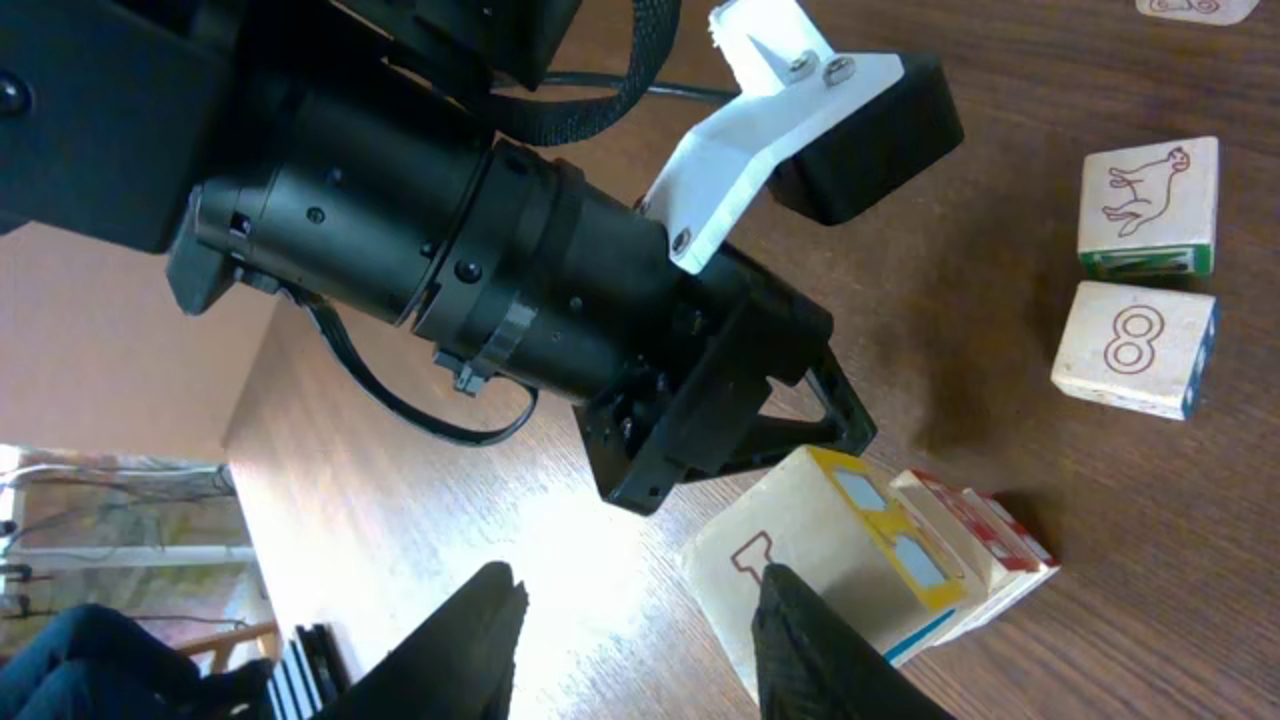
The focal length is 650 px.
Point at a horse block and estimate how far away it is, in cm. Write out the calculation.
Location: (1145, 201)
Endpoints: (1144, 271), (1152, 145)
Size in the image = √((1152 - 1144)² + (271 - 145)²) = 126 px
Physical size ≈ 3.5 cm
Depth = focal length · physical size / size in the image = 650 · 3.5 / 126 = 18.1 cm
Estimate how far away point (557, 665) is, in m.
0.333
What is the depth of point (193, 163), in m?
0.111
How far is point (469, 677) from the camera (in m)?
0.070
